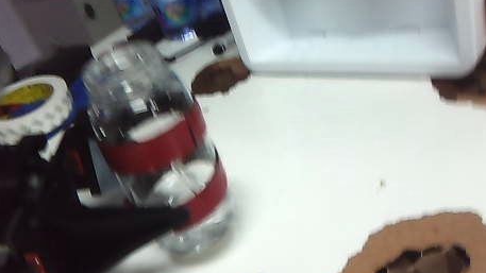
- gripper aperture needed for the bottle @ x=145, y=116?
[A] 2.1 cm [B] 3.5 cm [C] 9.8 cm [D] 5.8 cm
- [D] 5.8 cm
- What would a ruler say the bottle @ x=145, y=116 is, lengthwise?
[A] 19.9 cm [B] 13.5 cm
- [B] 13.5 cm
